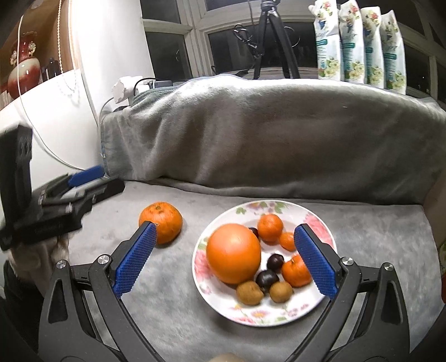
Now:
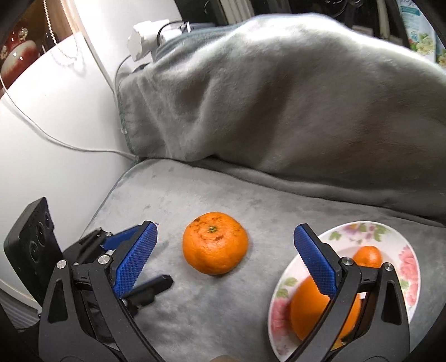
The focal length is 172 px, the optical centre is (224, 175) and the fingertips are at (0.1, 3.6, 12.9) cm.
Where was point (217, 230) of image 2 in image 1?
[160, 208]
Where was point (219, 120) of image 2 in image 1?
[166, 145]
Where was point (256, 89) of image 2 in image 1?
[185, 124]
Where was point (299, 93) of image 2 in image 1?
[209, 124]
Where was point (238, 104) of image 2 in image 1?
[176, 134]
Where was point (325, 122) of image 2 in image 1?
[223, 138]
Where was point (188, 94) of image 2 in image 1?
[149, 129]
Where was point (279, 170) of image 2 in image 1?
[207, 180]
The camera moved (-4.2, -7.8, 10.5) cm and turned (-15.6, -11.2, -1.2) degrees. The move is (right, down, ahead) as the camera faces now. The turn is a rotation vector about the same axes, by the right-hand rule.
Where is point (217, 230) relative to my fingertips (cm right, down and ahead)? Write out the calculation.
In image 1: (160, 208)
Lens distortion: small
Corrected for the turn = (160, 208) rotated by (15.6, 11.2, 1.2) degrees = (197, 159)
Shift in y = 159 - 230 = -71 px
Pixels from centre = 159 - 175 = -16 px
Depth = (focal length × move down - pixels from centre × move ahead) / shift = (172 × (-7.8) - (-16) × 10.5) / (-71) = (-1341.6 - (-168)) / (-71) = -1173.6 / (-71) = 16.5 cm
Right of the camera = (x - centre x) × depth / focal length = (217 - 224) × 16.5 / 172 = -0.7 cm
Down from the camera = (y - centre y) × depth / focal length = (230 - 175) × 16.5 / 172 = 5.3 cm
From the fingertips = (right, down, depth) - fingertips = (-0.7, 5.3, 16.5) - (0.1, 3.6, 12.9) = (-0.8, 1.7, 3.6) cm
Between the fingers? no
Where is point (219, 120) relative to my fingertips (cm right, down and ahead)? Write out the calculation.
In image 1: (166, 145)
Lens distortion: small
Corrected for the turn = (166, 145) rotated by (15.6, 11.2, 1.2) degrees = (199, 95)
Shift in y = 95 - 120 = -25 px
Pixels from centre = 95 - 175 = -80 px
Depth = (focal length × move down - pixels from centre × move ahead) / shift = (172 × (-7.8) - (-80) × 10.5) / (-25) = (-1341.6 - (-840)) / (-25) = -501.6 / (-25) = 20.1 cm
Right of the camera ≈ -0.6 cm
Down from the camera ≈ -6.6 cm
From the fingertips = (right, down, depth) - fingertips = (-0.6, -6.6, 20.1) - (0.1, 3.6, 12.9) = (-0.7, -10.2, 7.2) cm
Between the fingers? no
